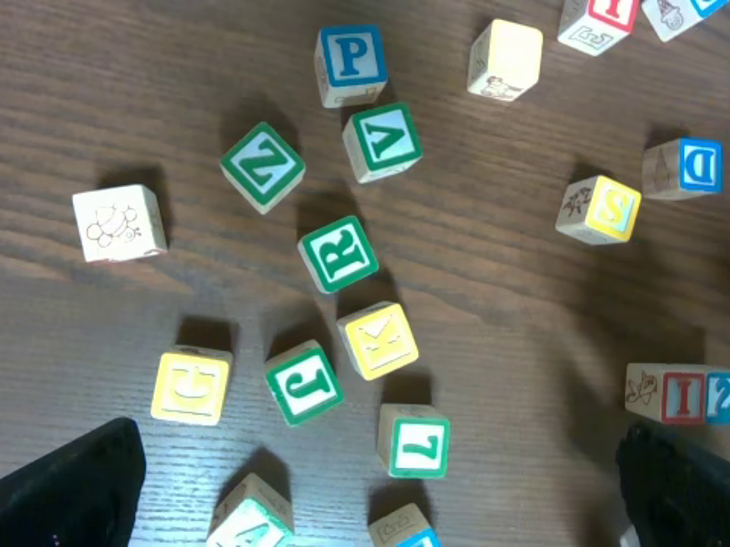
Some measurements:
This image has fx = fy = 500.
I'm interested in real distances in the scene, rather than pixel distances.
Query: Measure the straight-line distance from the spot at (481, 160) to the spot at (523, 406). Reply in plain English.
Result: A string stretched from the spot at (481, 160) to the spot at (523, 406) would measure 148 millimeters.
Query: Range to the spot at (349, 450)? Reply in plain English.
Result: The camera sees the spot at (349, 450) at a depth of 270 millimeters.
Query: What's the spatial distance between the spot at (517, 297) and the spot at (22, 458)? Reply in plain English.
Result: The Euclidean distance from the spot at (517, 297) to the spot at (22, 458) measures 272 millimeters.
Query: The spot at (397, 155) and the spot at (498, 40): distance? Reply in plain English.
Result: The vector from the spot at (397, 155) to the spot at (498, 40) has a length of 85 millimeters.
Query: What is the depth value of the spot at (498, 40)? Reply in plain English.
Result: The estimated depth of the spot at (498, 40) from the camera is 259 millimeters.
Query: The spot at (517, 297) farther than the spot at (22, 458) by? Reply in plain English.
Result: The distance from the camera to the spot at (517, 297) minus the distance to the spot at (22, 458) comes out to 51 millimeters.
Query: distance camera the spot at (397, 155)
Reply in plain English.
Result: The spot at (397, 155) lies at roughly 247 millimeters from the camera.
